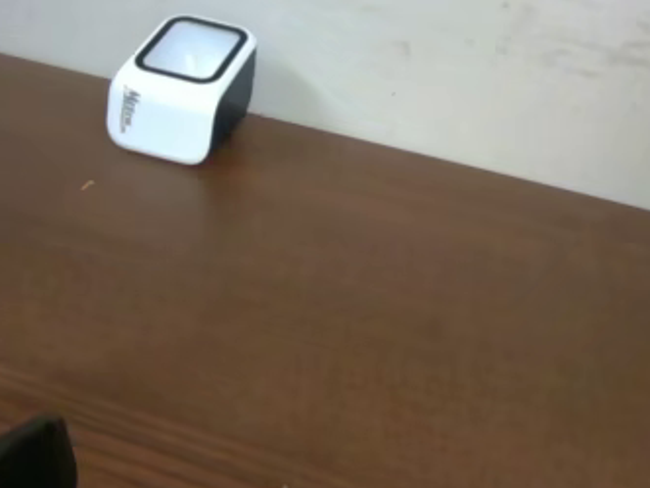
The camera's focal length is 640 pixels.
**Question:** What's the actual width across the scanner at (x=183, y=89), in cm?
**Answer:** 11.5 centimetres

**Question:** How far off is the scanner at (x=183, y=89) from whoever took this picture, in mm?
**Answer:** 508 millimetres

